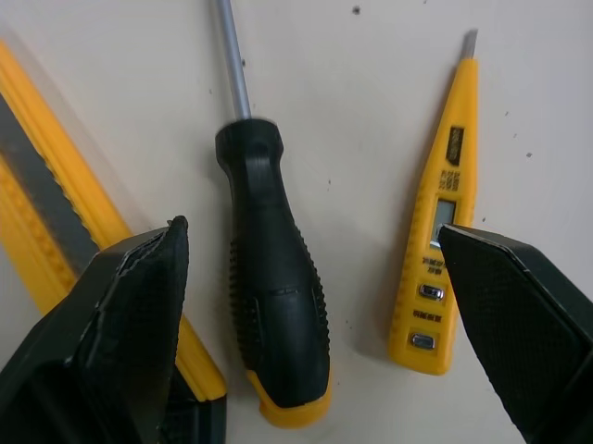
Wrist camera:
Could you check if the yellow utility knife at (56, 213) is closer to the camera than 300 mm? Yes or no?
Yes
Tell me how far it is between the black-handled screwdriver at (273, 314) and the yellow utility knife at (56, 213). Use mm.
74 mm
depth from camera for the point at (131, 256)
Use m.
0.068 m
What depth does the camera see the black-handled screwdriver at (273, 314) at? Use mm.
101 mm
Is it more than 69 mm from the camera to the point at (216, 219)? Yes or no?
Yes
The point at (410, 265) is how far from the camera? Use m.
0.119 m
